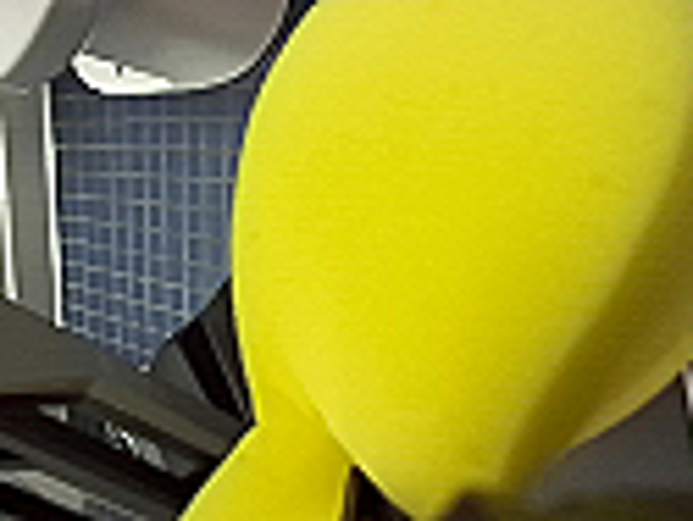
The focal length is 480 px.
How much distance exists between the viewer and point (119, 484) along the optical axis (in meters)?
0.27

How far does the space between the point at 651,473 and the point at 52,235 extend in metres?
1.21

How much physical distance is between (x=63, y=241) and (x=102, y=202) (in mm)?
185

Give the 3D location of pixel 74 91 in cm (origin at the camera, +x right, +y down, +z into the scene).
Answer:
(-59.0, -36.8, 101.9)

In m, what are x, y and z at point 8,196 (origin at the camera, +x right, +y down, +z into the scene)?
(-0.741, -0.140, 1.018)

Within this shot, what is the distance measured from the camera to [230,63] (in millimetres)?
757

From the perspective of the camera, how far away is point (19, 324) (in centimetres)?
28.9

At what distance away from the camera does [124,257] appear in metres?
0.99

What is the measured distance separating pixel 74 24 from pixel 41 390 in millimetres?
401

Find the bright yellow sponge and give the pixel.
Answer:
(490, 235)

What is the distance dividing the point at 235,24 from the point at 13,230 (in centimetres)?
72.2

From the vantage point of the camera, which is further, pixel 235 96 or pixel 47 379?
pixel 235 96

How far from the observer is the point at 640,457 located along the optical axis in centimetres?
30.7

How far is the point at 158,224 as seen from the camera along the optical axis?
93.4 cm

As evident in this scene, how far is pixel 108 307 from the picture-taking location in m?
1.04

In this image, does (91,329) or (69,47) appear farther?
(91,329)

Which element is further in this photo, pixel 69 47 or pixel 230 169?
pixel 230 169

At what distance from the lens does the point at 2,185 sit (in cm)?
100.8
